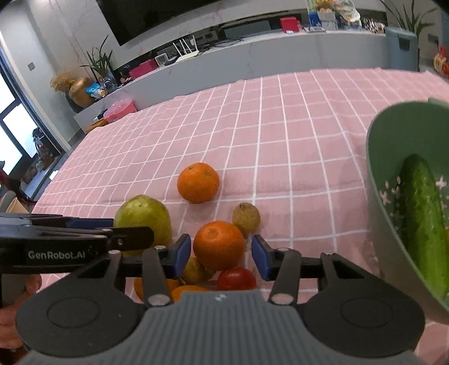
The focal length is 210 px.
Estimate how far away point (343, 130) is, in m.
0.237
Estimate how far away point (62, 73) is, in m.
1.694
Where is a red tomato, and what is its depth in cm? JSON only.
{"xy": [236, 278], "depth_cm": 14.9}
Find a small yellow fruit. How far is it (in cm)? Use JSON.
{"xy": [194, 271], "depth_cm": 16.7}
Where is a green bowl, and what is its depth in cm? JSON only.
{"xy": [379, 157], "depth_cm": 13.7}
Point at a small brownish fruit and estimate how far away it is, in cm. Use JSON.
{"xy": [246, 218], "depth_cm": 18.3}
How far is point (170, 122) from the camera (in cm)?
42.1
